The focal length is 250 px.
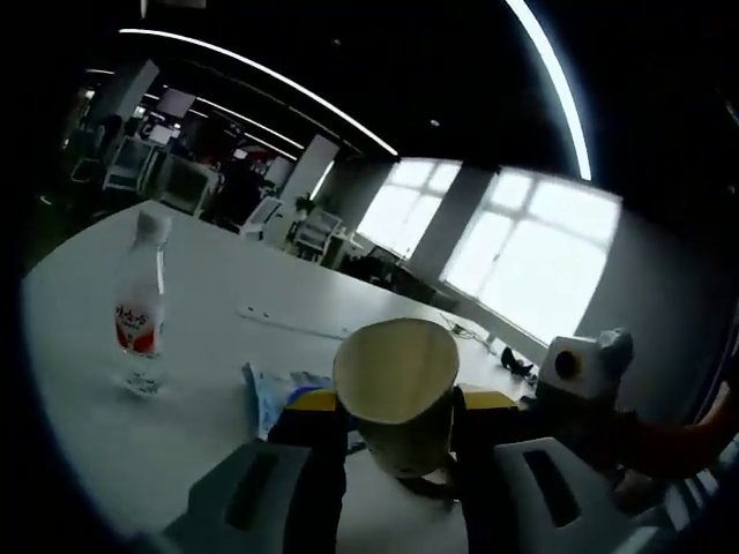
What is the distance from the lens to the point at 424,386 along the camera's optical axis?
0.292 feet

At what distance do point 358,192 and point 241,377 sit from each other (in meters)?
5.09

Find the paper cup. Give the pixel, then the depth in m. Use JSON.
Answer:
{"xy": [398, 392], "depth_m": 0.089}

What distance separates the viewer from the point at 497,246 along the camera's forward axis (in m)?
2.61

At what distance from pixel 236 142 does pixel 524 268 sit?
12.097 feet

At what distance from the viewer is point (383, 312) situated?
0.91 meters

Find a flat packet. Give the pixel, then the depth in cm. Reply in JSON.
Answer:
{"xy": [268, 390], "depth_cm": 24.7}

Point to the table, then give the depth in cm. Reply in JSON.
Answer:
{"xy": [218, 276], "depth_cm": 44.6}

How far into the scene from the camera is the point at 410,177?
13.238 feet

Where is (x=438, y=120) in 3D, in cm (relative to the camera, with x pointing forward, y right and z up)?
(301.3, 66.7, 244.1)

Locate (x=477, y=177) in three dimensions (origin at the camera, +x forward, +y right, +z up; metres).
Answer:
(2.989, 1.151, 1.471)

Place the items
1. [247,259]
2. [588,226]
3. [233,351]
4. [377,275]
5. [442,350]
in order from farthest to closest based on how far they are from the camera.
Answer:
1. [377,275]
2. [588,226]
3. [247,259]
4. [233,351]
5. [442,350]

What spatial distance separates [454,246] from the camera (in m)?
2.97

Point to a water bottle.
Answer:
(140,300)

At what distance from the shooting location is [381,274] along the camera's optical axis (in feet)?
9.41

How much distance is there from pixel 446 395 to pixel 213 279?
525 mm

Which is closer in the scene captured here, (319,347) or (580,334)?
(319,347)

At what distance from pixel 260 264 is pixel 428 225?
9.656ft

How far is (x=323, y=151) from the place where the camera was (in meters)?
5.06

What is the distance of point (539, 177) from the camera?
2364 mm

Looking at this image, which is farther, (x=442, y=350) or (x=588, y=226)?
(x=588, y=226)
